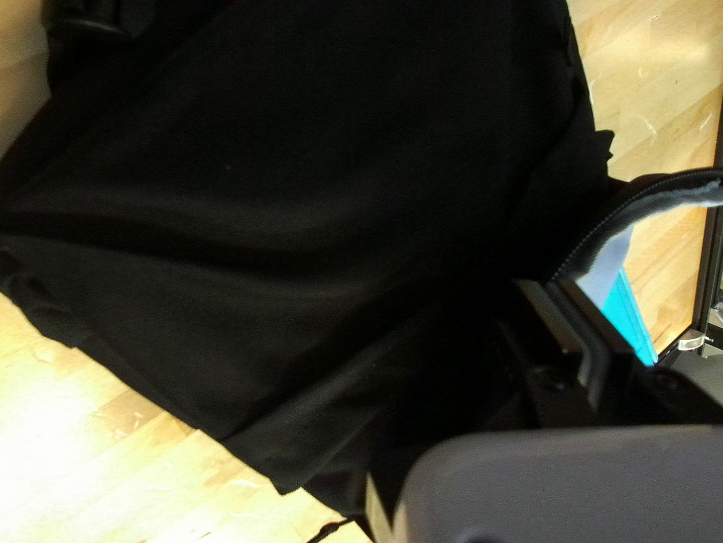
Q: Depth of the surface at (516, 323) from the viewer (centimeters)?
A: 14.7cm
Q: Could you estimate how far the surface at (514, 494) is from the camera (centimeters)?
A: 7.3cm
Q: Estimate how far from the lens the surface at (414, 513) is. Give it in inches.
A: 2.9in
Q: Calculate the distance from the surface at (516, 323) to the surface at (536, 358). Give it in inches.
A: 0.6in
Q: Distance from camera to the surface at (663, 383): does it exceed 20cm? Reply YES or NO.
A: NO
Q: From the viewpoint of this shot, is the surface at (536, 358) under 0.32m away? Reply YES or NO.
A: YES
